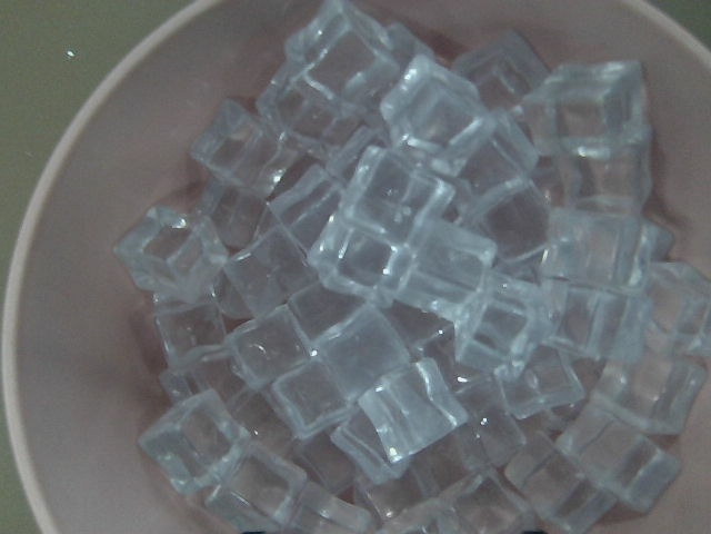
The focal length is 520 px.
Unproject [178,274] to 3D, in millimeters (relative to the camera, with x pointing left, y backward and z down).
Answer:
(54, -158, 1)

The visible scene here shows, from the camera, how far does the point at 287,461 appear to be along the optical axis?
0.168m

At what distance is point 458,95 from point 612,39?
4.2 cm

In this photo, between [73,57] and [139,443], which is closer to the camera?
[139,443]

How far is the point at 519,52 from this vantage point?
0.147 meters

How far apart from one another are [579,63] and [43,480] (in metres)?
0.176

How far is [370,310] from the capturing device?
157 millimetres

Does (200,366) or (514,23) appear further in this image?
(200,366)

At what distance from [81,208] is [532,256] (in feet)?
0.420

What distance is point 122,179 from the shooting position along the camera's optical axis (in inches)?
5.73

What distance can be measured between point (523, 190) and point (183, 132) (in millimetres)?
102

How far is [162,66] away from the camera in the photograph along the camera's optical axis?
0.131 m

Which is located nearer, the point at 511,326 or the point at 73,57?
the point at 511,326

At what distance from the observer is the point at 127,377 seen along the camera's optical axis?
16.0cm

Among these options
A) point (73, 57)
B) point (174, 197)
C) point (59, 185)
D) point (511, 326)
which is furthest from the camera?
point (73, 57)

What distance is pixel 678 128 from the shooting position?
14.1 cm

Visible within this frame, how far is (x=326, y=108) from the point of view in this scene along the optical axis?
0.149 meters

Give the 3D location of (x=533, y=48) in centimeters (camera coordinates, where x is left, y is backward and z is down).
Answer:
(-5.1, -14.8, -6.4)

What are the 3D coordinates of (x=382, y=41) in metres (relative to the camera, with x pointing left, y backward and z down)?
(-0.007, -0.139, -0.061)

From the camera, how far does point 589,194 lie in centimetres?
15.3

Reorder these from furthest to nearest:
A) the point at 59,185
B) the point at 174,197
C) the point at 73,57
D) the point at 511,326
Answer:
the point at 73,57
the point at 174,197
the point at 511,326
the point at 59,185

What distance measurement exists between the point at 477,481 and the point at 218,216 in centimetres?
12.2
